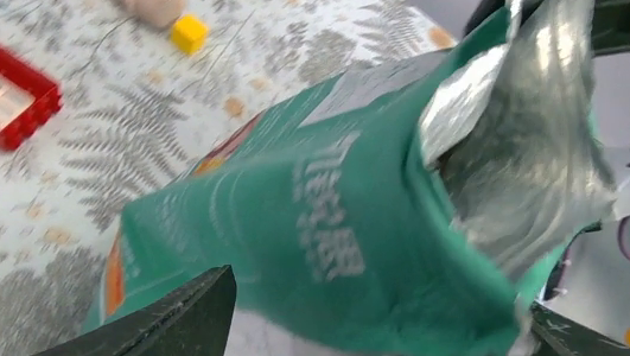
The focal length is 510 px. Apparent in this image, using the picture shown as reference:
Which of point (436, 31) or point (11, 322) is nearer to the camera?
point (11, 322)

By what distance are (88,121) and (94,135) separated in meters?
0.01

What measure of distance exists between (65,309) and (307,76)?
35.0cm

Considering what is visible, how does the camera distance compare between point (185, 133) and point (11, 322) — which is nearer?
point (11, 322)

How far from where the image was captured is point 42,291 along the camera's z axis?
0.40 m

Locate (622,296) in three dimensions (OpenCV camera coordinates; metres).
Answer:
(0.419, 0.160, 0.650)

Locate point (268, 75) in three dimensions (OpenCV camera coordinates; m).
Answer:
(-0.050, -0.113, 0.580)

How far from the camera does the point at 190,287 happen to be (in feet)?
0.41

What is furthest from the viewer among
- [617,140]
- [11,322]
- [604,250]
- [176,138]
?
[617,140]

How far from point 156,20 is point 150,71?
5.3 cm

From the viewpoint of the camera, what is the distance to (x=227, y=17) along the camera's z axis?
59.4 cm

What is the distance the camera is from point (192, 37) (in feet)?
1.74

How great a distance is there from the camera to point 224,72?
0.56 m

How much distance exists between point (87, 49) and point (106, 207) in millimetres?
163

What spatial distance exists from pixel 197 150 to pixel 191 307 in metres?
0.40

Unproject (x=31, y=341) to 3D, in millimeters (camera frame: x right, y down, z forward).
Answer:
(-205, 119, 377)

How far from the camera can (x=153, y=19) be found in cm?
53.0

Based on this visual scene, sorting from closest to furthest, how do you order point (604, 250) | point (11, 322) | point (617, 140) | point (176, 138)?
point (11, 322) → point (176, 138) → point (604, 250) → point (617, 140)

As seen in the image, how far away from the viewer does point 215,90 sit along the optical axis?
0.54m

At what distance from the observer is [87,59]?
0.50 metres

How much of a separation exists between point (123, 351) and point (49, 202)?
38.6cm

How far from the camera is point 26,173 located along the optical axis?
43.1 cm
